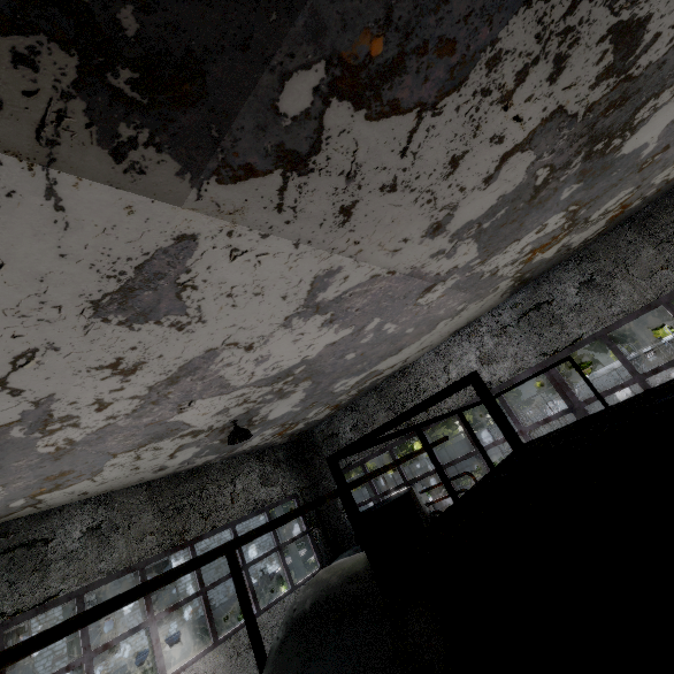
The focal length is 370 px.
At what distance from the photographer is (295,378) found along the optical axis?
7.92 metres

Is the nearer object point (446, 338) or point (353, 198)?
point (353, 198)

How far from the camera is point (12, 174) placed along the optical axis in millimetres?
2169

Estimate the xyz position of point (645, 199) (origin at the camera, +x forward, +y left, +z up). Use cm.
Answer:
(769, -644, 288)

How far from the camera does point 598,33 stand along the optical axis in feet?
10.5

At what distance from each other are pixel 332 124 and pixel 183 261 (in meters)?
1.80

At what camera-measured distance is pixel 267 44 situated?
2159 millimetres

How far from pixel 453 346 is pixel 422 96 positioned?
849 centimetres

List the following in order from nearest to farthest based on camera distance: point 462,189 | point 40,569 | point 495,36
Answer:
point 495,36 → point 462,189 → point 40,569

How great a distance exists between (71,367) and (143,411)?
2.05 metres

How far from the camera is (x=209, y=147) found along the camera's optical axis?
2.57 meters

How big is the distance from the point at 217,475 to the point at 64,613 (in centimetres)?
4235

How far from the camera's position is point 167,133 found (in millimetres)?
2359

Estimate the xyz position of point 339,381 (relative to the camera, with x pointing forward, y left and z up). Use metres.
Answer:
(9.71, -0.08, -1.15)

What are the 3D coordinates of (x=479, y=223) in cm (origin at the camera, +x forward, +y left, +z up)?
(537, -208, 166)

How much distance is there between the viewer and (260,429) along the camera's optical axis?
415 inches

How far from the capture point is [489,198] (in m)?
4.87

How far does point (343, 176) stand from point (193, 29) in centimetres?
166

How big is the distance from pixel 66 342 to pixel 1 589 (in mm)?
7139

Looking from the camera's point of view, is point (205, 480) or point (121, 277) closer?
point (121, 277)

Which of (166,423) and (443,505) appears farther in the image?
(443,505)

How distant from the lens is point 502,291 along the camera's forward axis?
9.00 meters

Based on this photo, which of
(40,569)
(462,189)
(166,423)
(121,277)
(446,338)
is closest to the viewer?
(121,277)
